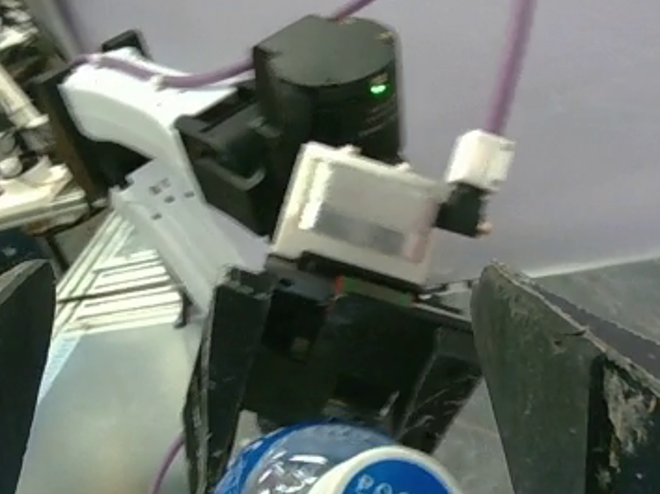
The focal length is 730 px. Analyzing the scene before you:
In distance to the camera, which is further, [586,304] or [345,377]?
[586,304]

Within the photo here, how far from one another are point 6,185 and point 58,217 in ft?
0.440

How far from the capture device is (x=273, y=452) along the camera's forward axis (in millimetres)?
191

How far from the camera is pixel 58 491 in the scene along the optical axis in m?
0.781

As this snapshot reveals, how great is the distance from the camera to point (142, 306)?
1040 millimetres

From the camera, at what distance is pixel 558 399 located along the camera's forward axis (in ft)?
0.368

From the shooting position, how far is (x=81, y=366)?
963 mm

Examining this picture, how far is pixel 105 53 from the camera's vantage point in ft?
1.775

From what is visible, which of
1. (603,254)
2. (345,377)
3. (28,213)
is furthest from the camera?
(28,213)

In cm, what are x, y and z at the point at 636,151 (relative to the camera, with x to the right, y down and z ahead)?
(32.5, -10.3, 79.6)

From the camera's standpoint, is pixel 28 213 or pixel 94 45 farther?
pixel 28 213

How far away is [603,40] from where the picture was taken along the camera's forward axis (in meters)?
0.735

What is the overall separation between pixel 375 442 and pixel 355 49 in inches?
6.94

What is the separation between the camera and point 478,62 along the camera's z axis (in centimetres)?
76.9

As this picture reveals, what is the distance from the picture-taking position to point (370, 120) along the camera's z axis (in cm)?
30.6

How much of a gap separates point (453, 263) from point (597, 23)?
0.327 m

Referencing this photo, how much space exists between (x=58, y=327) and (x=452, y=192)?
3.094 feet

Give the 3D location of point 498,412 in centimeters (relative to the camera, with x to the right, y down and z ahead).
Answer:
(3.1, 3.1, 14.1)

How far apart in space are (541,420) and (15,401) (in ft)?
0.287

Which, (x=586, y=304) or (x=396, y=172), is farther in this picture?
(x=586, y=304)

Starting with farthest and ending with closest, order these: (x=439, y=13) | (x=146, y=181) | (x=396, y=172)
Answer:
(x=439, y=13) → (x=146, y=181) → (x=396, y=172)

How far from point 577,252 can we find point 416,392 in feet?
2.136

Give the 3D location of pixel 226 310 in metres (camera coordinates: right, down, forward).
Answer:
(-0.038, 0.023, 0.267)
